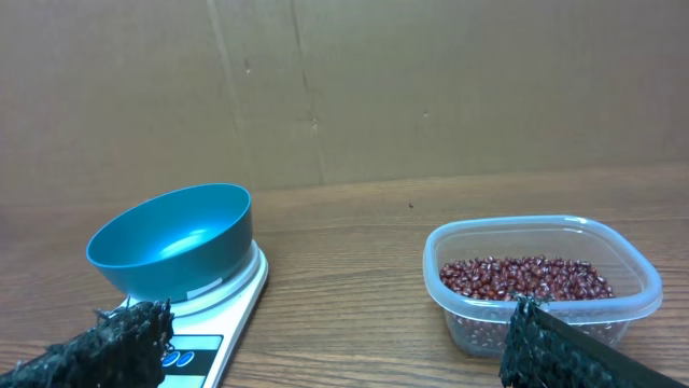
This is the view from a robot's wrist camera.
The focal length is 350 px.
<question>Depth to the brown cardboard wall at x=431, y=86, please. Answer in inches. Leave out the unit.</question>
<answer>21.7</answer>
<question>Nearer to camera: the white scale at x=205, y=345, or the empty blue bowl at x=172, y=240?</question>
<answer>white scale</answer>
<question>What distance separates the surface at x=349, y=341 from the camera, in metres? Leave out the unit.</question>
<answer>0.319</answer>
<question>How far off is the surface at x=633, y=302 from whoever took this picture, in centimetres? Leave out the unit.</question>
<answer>22.1</answer>
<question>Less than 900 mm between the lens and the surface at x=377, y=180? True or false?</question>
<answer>True.</answer>
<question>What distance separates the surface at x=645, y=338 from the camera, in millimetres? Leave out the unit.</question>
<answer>275</answer>
